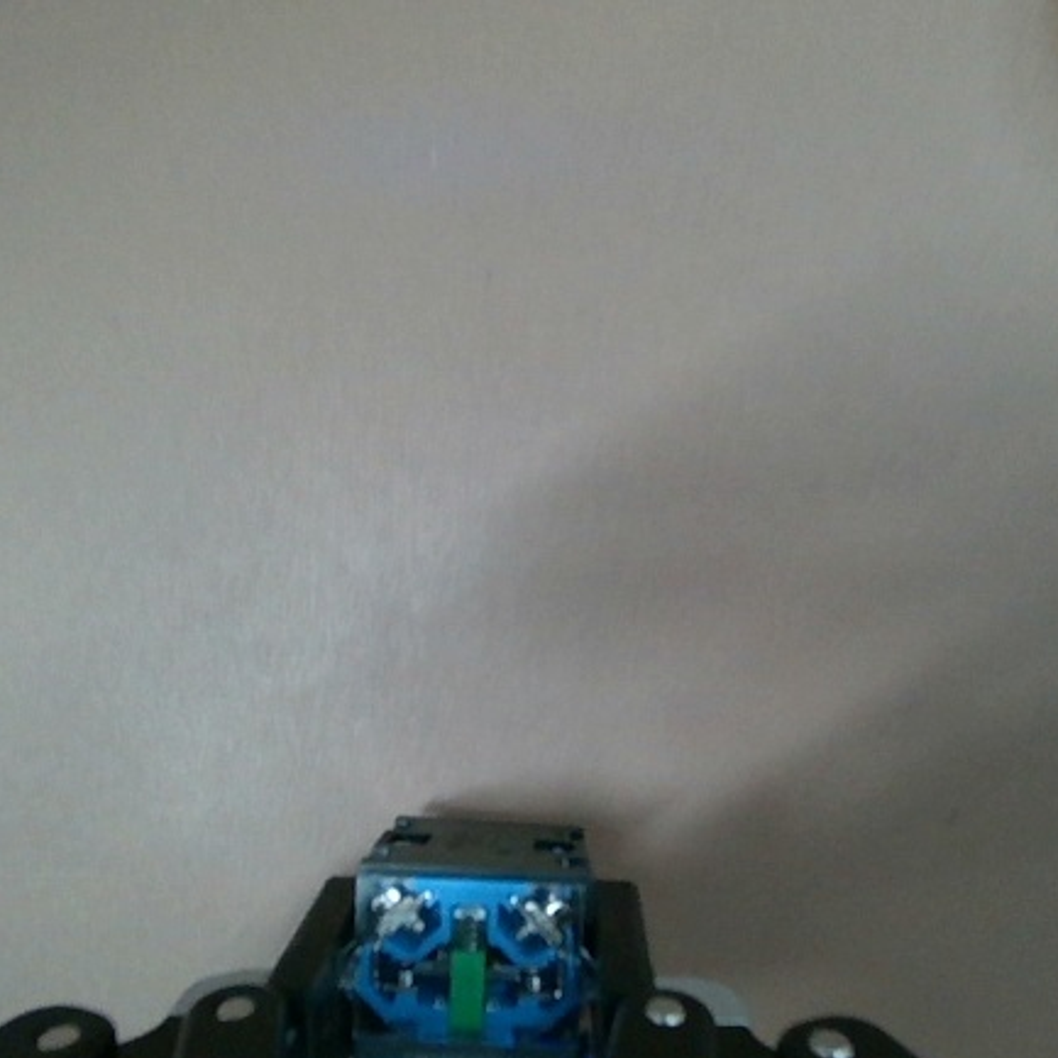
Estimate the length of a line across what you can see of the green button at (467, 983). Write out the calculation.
Physical size ≈ 1.8 cm
Opposite edges: (467, 910), (467, 1034)
Apparent size = 1034 - 910 = 124 px
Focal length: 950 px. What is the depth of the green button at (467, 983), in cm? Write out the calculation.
Distance from the camera = focal length * physical size / apparent size = 950 * 1.8 / 124 = 13.8 cm
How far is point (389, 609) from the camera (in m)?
0.170
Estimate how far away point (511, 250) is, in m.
0.166
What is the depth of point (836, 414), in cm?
16.1
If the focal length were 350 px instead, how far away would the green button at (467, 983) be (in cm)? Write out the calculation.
Distance from the camera = focal length * physical size / apparent size = 350 * 1.8 / 124 = 5.1 cm
